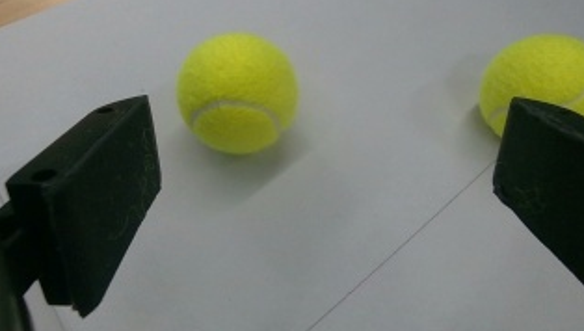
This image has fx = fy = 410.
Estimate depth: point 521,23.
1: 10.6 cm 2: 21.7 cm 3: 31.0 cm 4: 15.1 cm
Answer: 3
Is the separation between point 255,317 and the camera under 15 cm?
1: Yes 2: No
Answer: 2
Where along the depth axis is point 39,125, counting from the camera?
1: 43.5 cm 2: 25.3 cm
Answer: 2
